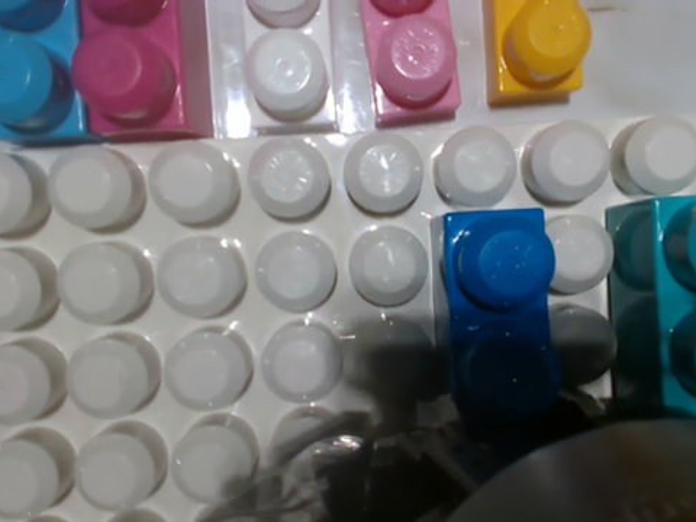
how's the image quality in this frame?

It's a bit soft, with shiny glare spots and a dark shadow near the bottom.

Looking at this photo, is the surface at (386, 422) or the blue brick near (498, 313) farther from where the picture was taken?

The surface at (386, 422)

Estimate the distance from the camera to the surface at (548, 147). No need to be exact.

218mm

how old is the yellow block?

can't tell from the photo

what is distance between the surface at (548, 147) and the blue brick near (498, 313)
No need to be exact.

66mm

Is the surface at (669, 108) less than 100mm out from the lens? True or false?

False

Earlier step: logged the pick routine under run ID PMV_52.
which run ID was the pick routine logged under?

PMV_52

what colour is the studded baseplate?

white

